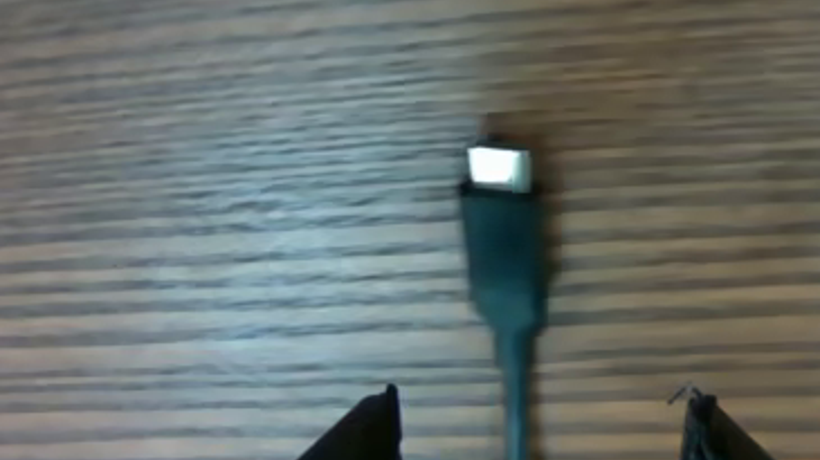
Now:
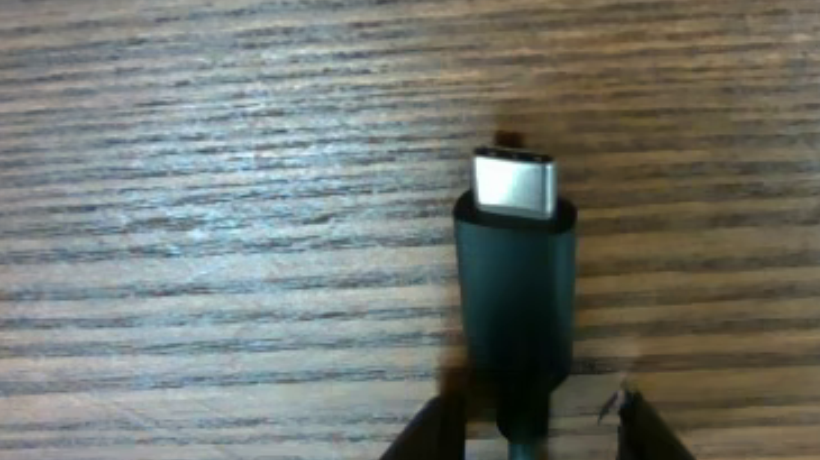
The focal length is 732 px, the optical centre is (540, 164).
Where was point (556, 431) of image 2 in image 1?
[544, 365]
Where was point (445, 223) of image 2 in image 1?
[453, 204]
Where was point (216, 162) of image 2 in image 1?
[293, 160]
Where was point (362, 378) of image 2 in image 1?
[394, 329]
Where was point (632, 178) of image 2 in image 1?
[584, 169]
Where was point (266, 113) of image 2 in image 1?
[329, 124]
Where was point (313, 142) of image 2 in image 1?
[361, 145]
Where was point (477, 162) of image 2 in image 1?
[473, 157]
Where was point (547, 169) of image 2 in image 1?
[525, 155]
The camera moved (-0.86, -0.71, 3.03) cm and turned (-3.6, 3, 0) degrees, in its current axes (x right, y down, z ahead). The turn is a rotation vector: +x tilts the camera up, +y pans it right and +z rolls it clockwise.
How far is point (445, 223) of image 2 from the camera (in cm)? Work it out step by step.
Match in image 1: (453, 204)
Lens distortion: small
Corrected for the turn = (453, 204) rotated by (3.6, -3, 0) degrees = (414, 158)
Disparity in y = 158 - 223 = -65 px
Pixels from centre = 158 - 164 = -6 px
Depth = (focal length * move down - pixels from centre * move ahead) / disparity = (732 * (-0.71) - (-6) * 3.03) / (-65) = (-519.72 - (-18.18)) / (-65) = -501.54 / (-65) = 7.7 cm
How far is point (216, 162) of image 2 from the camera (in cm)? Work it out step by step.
Match in image 1: (293, 160)
Lens distortion: small
Corrected for the turn = (293, 160) rotated by (3.6, -3, 0) degrees = (249, 113)
Disparity in y = 113 - 162 = -49 px
Pixels from centre = 113 - 164 = -51 px
Depth = (focal length * move down - pixels from centre * move ahead) / disparity = (732 * (-0.71) - (-51) * 3.03) / (-49) = (-519.72 - (-154.53)) / (-49) = -365.19 / (-49) = 7.5 cm
